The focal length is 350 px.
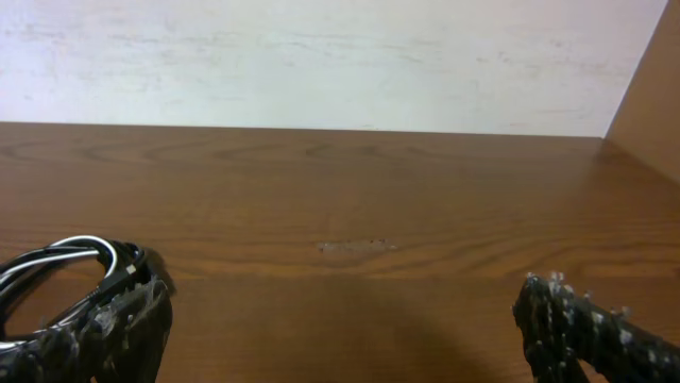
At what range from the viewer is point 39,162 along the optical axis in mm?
473

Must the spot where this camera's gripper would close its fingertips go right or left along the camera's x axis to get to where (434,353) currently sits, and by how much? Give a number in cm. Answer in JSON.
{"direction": "right", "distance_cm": 7.5}

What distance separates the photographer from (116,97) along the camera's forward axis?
22.24 inches

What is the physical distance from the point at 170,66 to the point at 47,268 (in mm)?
354

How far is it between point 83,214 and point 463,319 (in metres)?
0.41

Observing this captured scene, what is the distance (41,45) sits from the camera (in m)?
0.52

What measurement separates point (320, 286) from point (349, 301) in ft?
0.10

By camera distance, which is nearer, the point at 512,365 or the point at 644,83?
the point at 512,365

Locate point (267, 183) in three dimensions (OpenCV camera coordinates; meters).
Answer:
(-0.092, -0.008, 0.456)

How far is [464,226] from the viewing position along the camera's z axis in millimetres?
402

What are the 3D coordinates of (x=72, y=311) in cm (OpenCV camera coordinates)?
(-19.8, 9.1, 25.5)

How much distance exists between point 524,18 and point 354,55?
0.27 m

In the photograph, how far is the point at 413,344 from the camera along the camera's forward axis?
0.889 feet

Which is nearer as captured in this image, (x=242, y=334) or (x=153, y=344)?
(x=153, y=344)

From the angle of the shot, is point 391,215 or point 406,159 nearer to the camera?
point 391,215

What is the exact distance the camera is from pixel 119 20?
1.664 ft

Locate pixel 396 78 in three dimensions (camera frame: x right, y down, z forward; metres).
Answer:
(0.099, -0.184, 0.570)

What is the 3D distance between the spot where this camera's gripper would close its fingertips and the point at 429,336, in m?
0.21

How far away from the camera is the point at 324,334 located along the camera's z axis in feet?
0.90

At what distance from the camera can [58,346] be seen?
6.0 cm

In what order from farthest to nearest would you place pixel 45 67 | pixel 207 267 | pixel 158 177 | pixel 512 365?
pixel 45 67 > pixel 158 177 > pixel 207 267 > pixel 512 365

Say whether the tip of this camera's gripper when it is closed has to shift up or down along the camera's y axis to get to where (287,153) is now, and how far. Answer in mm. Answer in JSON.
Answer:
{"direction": "up", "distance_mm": 90}

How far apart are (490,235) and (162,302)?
14.60 inches

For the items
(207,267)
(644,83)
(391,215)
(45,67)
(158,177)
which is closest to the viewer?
(207,267)

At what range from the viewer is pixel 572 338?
7.4 centimetres

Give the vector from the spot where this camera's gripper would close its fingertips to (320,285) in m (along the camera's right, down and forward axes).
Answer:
(-0.015, 0.053, 0.222)

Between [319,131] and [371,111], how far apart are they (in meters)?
0.10
